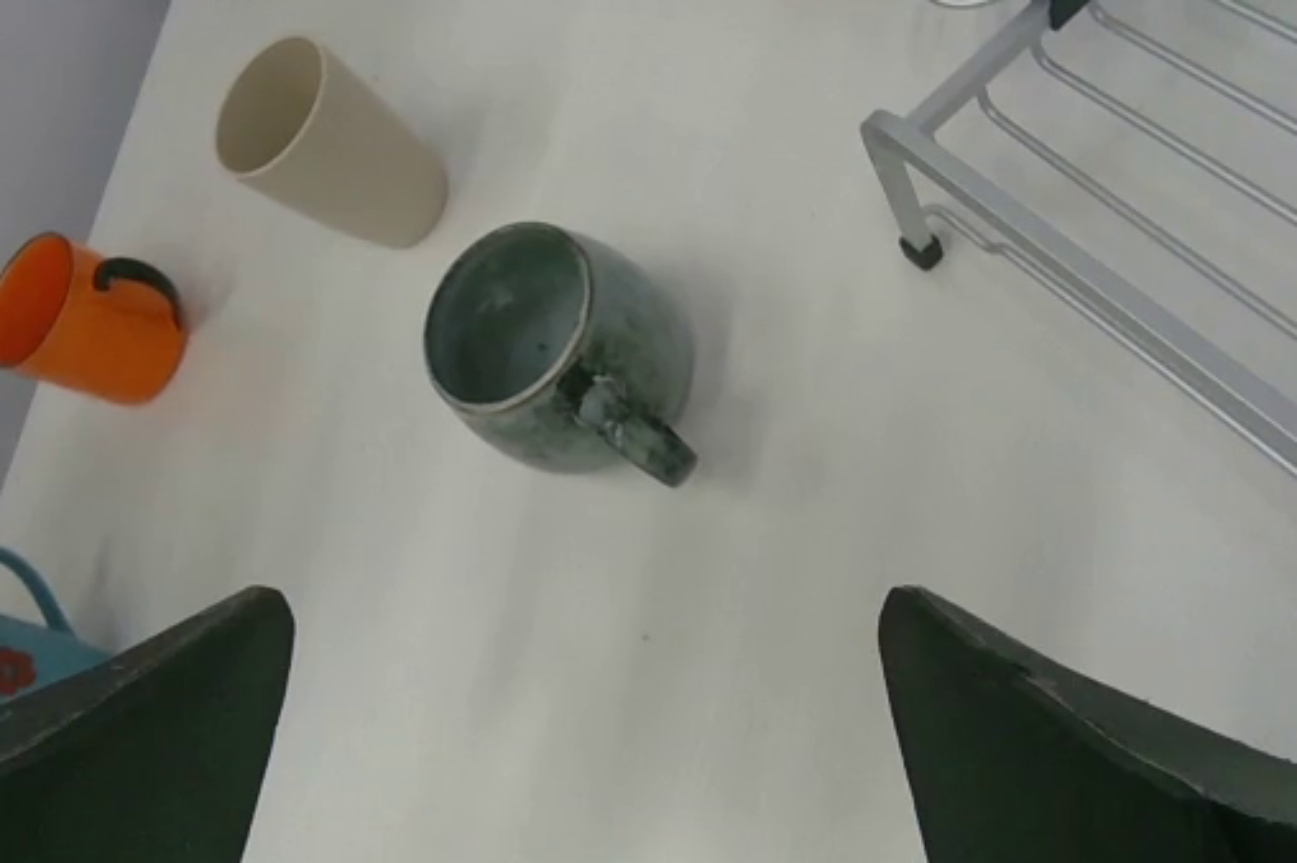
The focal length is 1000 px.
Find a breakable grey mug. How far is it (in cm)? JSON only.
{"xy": [542, 391], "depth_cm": 37.0}
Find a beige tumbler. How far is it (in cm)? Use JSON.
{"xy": [305, 131], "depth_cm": 45.9}
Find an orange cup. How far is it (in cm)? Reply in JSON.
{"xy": [77, 320], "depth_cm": 57.8}
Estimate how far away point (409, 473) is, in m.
0.51
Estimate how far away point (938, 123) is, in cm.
33.7
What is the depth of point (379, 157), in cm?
49.8
